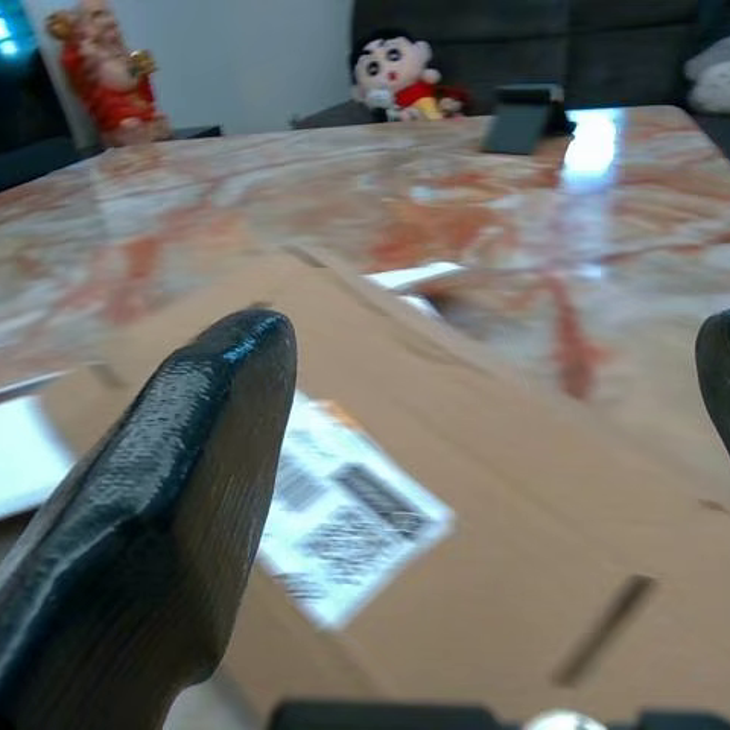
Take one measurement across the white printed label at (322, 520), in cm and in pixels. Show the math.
Real size ≈ 5.2 cm
Edge pixels: (274, 576), (382, 452)
Size in the image = sqrt((382 - 274)^2 + (576 - 452)^2) = 164 px
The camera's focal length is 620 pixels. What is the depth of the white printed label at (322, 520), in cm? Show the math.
Distance from the camera = focal length * real size / size in the image = 620 * 5.2 / 164 = 19.7 cm
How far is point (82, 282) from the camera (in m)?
0.466
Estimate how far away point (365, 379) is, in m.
0.237
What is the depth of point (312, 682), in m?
0.158
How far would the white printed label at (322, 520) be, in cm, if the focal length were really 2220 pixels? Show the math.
Distance from the camera = focal length * real size / size in the image = 2220 * 5.2 / 164 = 70.4 cm
